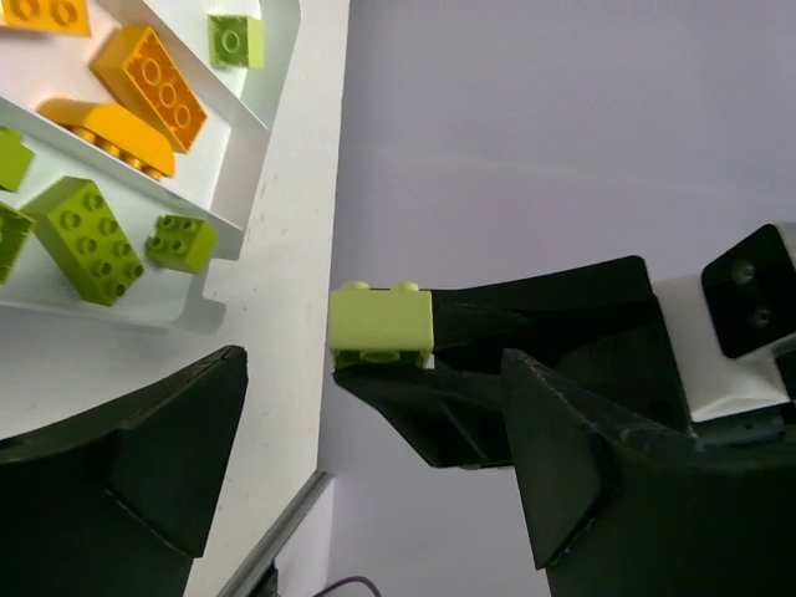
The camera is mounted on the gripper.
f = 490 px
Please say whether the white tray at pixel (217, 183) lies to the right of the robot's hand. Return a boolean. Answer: false
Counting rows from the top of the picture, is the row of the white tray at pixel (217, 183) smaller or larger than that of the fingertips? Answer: smaller
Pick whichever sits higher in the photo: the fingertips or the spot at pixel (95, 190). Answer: the spot at pixel (95, 190)
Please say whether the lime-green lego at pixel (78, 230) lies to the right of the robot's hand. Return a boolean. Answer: false
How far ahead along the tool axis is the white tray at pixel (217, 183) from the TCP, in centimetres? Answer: 22.1 cm
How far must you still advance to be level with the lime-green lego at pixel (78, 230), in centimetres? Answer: 10.1 cm
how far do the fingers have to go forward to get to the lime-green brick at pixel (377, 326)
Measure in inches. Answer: 0.6 in
